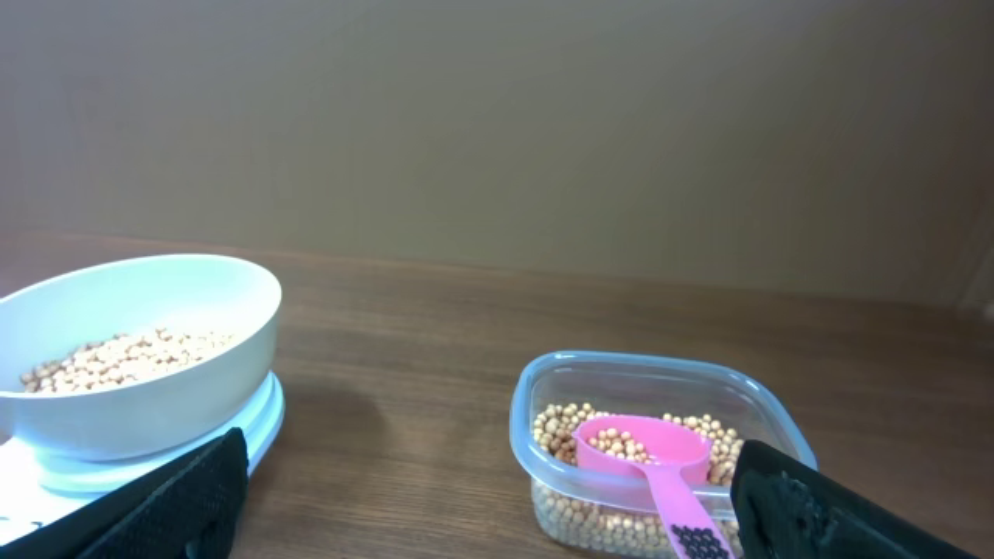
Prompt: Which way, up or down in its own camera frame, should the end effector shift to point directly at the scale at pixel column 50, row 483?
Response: Down

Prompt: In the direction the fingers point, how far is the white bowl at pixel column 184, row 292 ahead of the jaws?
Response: 26.3 cm

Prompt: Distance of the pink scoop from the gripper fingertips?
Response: 24.6 cm

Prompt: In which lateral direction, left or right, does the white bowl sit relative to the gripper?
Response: Left

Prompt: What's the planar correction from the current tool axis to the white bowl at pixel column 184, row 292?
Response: Left 23.2 cm and down 9.4 cm

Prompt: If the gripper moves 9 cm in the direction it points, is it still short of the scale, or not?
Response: Yes

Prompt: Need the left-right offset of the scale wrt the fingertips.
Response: Left 24.0 cm

